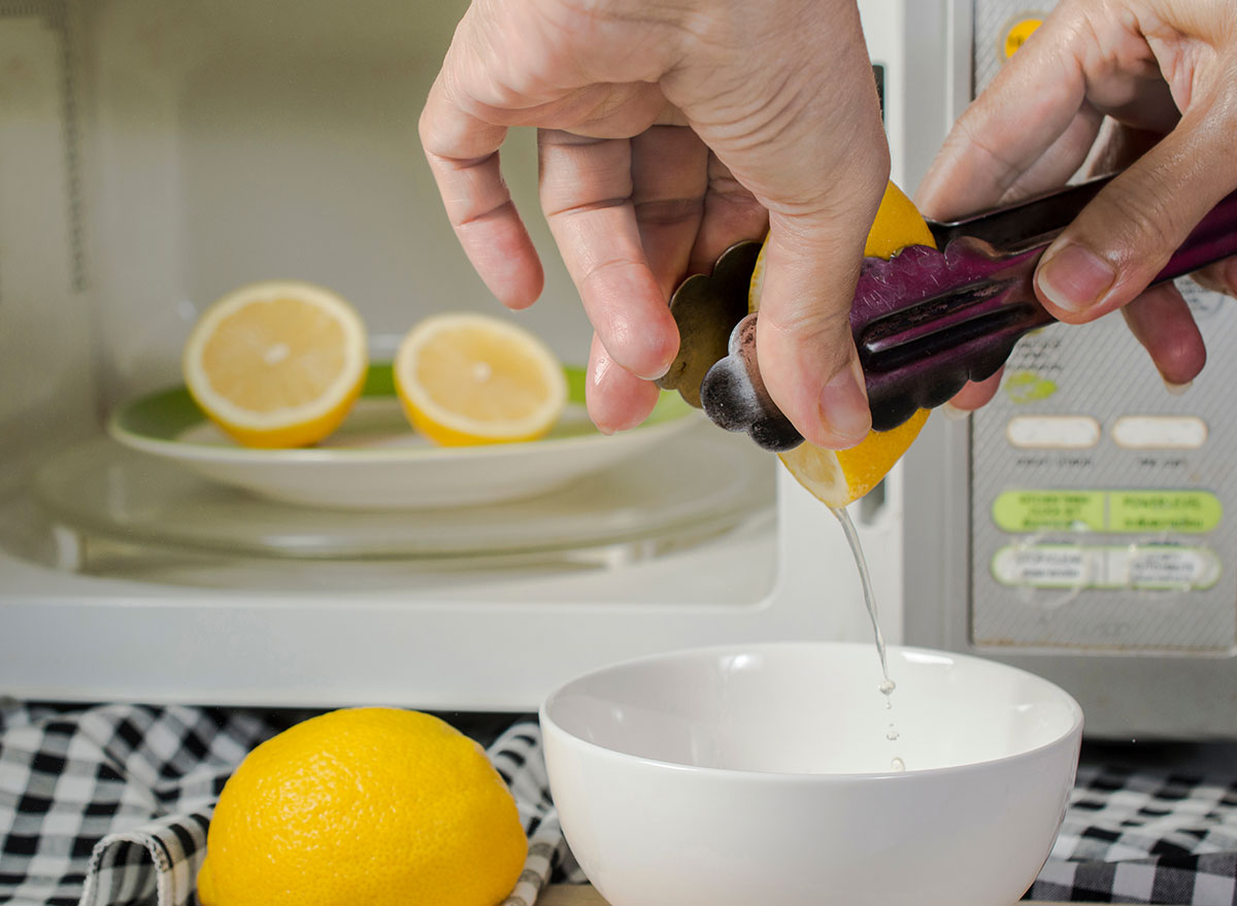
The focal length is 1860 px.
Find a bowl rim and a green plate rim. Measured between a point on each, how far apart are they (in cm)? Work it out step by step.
Bowl rim: pixel (800, 777), depth ≈ 38.3 cm
Green plate rim: pixel (379, 381), depth ≈ 73.3 cm
Offset across the image ≈ 16.2 cm
Depth offset = 73.3 − 38.3 = 35.0 cm
Distance = √(offset across the image² + depth offset²) = √(16.2² + 35.0²) = 38.6 cm
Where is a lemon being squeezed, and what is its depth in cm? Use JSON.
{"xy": [878, 444], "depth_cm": 43.2}
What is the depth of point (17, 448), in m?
0.654
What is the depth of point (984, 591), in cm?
56.3
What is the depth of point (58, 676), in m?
0.599
